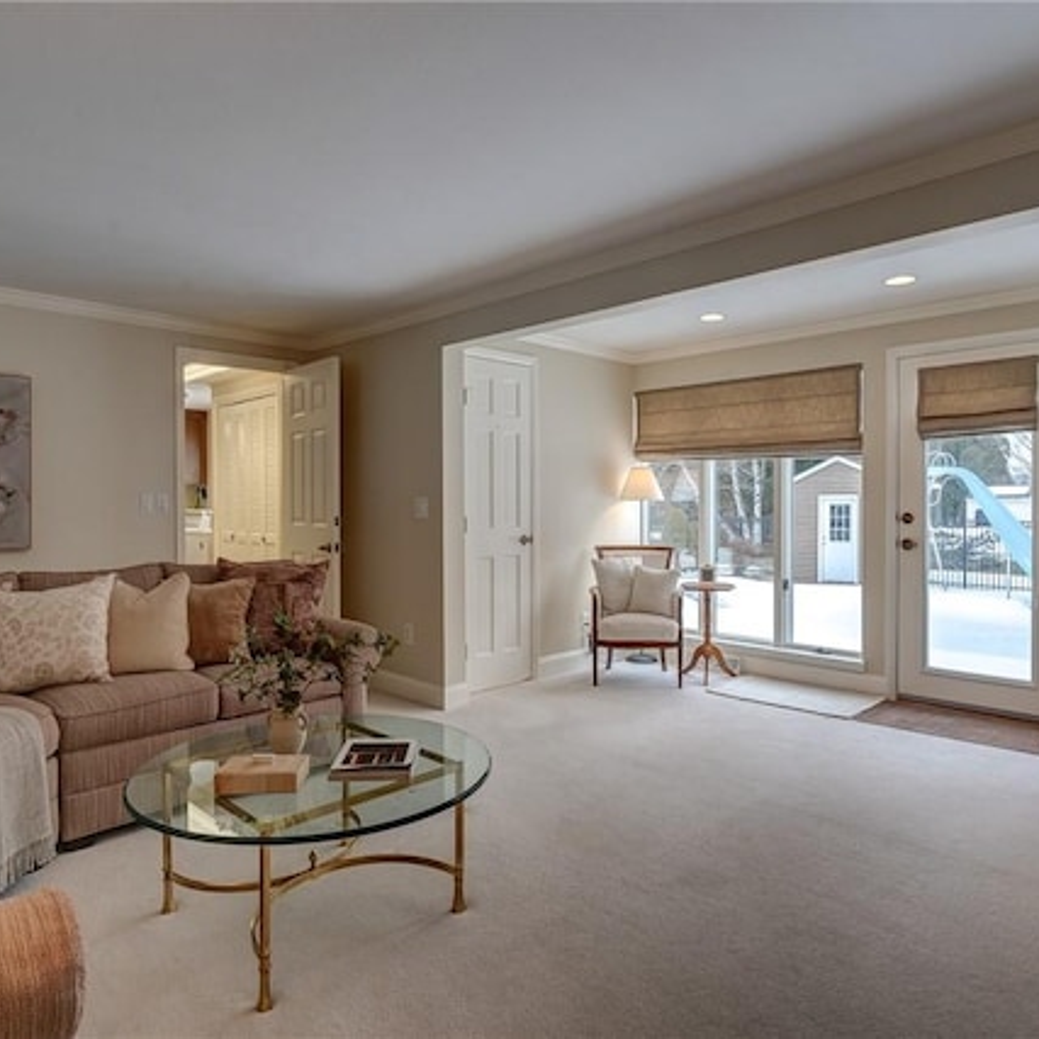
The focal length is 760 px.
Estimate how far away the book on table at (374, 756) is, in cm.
223.2
